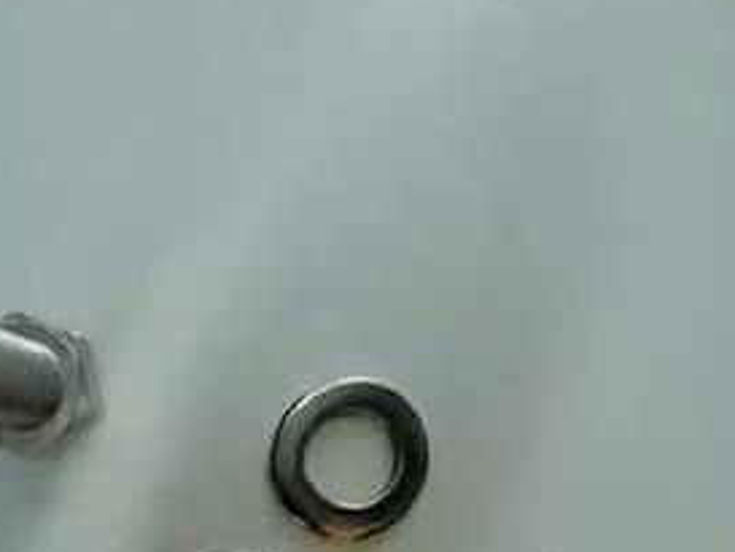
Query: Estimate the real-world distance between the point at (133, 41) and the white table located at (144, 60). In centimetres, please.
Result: 0.8 centimetres
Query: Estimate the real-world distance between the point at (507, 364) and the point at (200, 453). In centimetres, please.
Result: 7.6 centimetres
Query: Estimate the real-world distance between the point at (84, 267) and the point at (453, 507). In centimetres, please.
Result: 10.4 centimetres
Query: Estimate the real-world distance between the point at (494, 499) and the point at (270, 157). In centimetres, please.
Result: 9.9 centimetres
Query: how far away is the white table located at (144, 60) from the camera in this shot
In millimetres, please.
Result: 141 millimetres
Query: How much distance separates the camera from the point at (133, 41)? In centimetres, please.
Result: 14.2 centimetres
